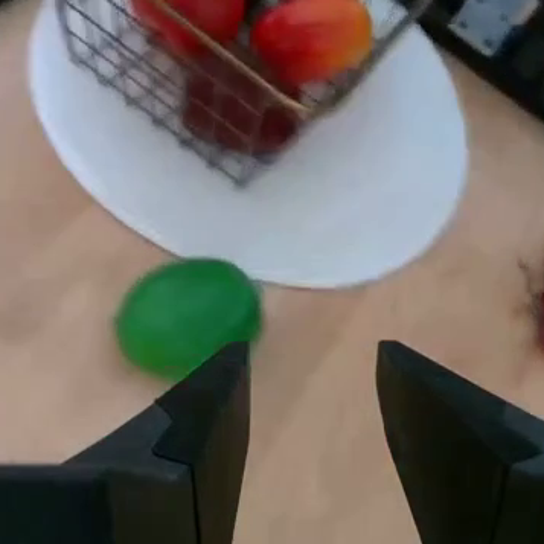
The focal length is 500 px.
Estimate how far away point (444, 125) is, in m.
0.449
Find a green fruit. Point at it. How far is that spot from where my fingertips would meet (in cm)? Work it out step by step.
Where the fingertips would meet: pixel (311, 365), depth ≈ 11.0 cm
Green fruit: pixel (189, 311), depth ≈ 26.0 cm
Forward = object depth - fingertip depth = 26.0 - 11.0 = 15.0 cm
Right of the fingertips ≈ -5.0 cm
Down from the fingertips ≈ -0.2 cm
Straight-line distance = √(forward² + right² + down²) = √(15.0² + (-5.0)² + (-0.2)²) = 15.8 cm
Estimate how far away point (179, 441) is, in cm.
6.3
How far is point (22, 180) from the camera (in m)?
0.322
